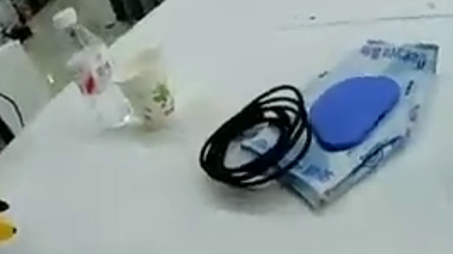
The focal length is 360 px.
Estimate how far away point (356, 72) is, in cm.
35.2
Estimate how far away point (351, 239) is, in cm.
22.5
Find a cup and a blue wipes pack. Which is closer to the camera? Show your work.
Cup: at (142, 75), depth ≈ 40.2 cm
Blue wipes pack: at (365, 103), depth ≈ 31.1 cm
Depths: 31.1 < 40.2
Answer: blue wipes pack
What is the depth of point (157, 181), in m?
0.367
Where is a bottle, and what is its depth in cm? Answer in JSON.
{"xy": [89, 55], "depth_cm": 43.7}
